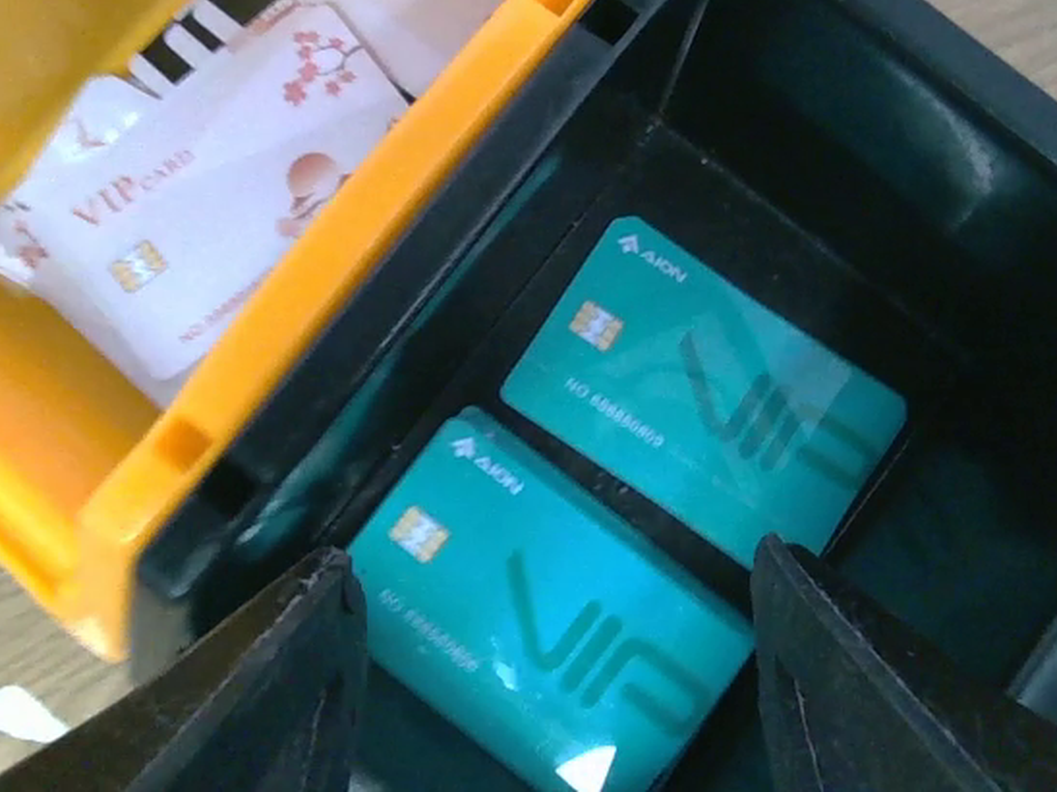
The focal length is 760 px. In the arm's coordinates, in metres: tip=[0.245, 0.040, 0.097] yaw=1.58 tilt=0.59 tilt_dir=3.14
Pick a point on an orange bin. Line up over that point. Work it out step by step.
Orange bin: at (60, 468)
Where the gripper would land: (558, 519)
Gap right in the image ≈ -0.098 m
Gap up in the image ≈ 0.014 m
Image right, in the arm's axes = (cos(yaw), sin(yaw)) = (cos(1.58), sin(1.58)) = (-0.009, 1.000)
Image up, in the arm's axes = (-sin(yaw), cos(yaw)) = (-1.000, -0.009)
Move = gap right × image right + gap up × image up = -0.098 × (-0.009, 1.000) + 0.014 × (-1.000, -0.009) = (-0.013, -0.098) m
Target = tip + move = (0.245, 0.040) + (-0.013, -0.098) = (0.232, -0.058) m
Distance to move = √((-0.013)² + (-0.098)²) = 0.099 m
Lined up to begin with (within 0.02 m)? 0.099 ≥ 0.02, so no
